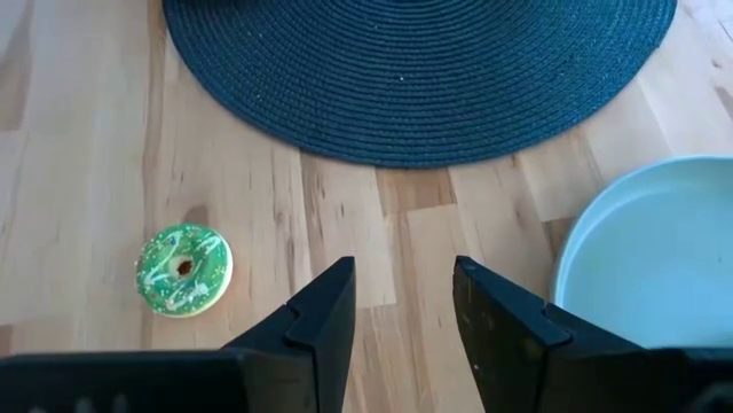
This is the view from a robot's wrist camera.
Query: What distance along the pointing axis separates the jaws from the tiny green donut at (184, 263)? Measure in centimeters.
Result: 8
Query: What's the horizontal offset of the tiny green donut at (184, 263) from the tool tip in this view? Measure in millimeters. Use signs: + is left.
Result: 112
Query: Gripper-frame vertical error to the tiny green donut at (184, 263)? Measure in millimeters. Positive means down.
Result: 42
